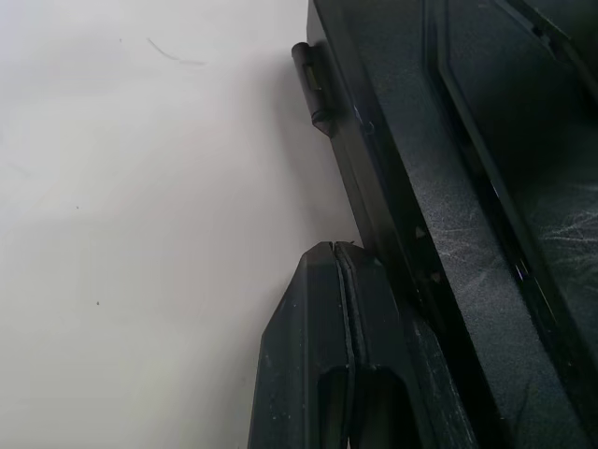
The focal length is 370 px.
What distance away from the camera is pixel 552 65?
0.085m

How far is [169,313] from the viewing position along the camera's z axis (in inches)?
3.67

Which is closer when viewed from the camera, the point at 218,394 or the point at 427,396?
the point at 427,396

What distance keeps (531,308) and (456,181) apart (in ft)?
0.100

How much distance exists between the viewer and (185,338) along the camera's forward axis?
0.091 m

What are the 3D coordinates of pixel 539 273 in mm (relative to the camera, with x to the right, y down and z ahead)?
(49, 10, 74)

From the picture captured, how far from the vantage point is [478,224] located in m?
0.081

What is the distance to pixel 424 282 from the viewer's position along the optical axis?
7.0 centimetres

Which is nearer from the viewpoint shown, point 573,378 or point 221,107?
point 573,378

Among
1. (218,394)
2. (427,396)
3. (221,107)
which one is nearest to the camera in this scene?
(427,396)

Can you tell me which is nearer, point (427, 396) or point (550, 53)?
point (427, 396)

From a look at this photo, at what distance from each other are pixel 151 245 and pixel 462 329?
0.079 meters

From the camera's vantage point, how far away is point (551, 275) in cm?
7.4

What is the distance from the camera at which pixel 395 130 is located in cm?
7.9

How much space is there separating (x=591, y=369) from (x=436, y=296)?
2.8cm

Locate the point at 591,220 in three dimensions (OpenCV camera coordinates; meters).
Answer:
(0.065, -0.001, 0.081)

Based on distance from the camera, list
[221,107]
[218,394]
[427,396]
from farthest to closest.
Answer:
[221,107] > [218,394] > [427,396]

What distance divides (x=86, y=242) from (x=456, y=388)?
0.097 m

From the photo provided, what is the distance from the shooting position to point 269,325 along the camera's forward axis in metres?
0.068

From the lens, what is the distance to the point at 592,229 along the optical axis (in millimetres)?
80

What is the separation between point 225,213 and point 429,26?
0.075 metres

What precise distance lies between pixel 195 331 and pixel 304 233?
4.0cm

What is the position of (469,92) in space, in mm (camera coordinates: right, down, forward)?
(44, -34, 93)
